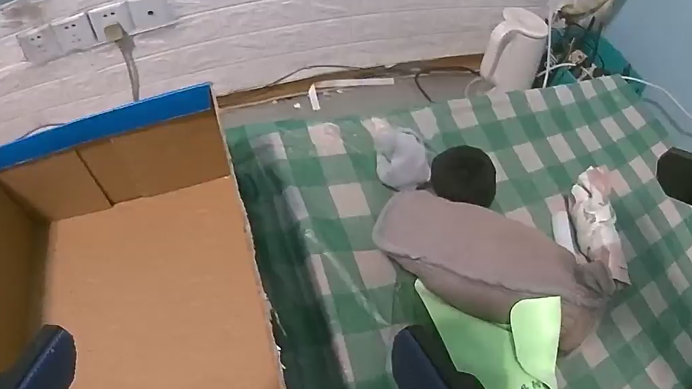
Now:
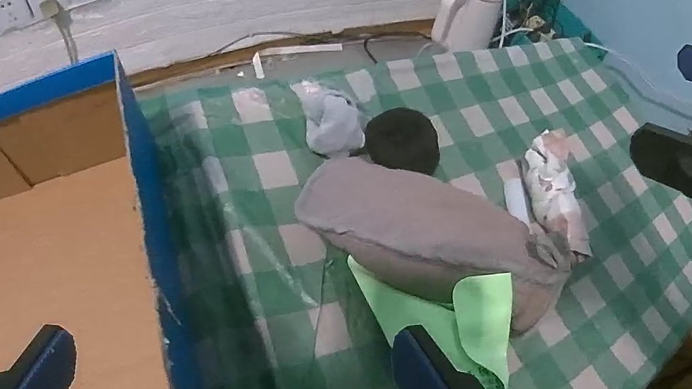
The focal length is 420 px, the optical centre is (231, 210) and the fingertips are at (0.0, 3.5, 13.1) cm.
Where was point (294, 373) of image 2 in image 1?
[367, 387]
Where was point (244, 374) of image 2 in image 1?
[322, 387]
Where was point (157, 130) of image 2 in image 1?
[238, 158]
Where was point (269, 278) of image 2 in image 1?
[346, 300]
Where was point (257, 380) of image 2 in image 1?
out of view
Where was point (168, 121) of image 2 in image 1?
[248, 150]
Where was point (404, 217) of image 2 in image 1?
[467, 246]
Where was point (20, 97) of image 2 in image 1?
[115, 120]
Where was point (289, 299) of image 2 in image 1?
[364, 319]
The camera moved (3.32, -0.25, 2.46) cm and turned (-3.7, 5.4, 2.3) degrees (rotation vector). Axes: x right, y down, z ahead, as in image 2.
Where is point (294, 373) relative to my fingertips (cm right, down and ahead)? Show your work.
Match in image 1: (367, 387)
Lens distortion: too large to triangulate
Estimated depth ≈ 24.8 cm
Right of the camera ≈ 4.0 cm
Down from the camera ≈ 10.3 cm
Offset = (right, down, depth) − fingertips = (4.0, 10.3, 24.8) − (0.0, 3.5, 13.1) = (4.0, 6.8, 11.7) cm
Is that point where the fingertips would close? no
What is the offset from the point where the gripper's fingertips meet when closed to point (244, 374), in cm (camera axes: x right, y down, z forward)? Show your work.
Match in image 1: (322, 387)
Lens distortion: too large to triangulate
Estimated depth ≈ 25.4 cm
Right of the camera ≈ 0.9 cm
Down from the camera ≈ 10.5 cm
Offset = (right, down, depth) − fingertips = (0.9, 10.5, 25.4) − (0.0, 3.5, 13.1) = (0.9, 7.0, 12.3) cm
Is that point where the fingertips would close? no
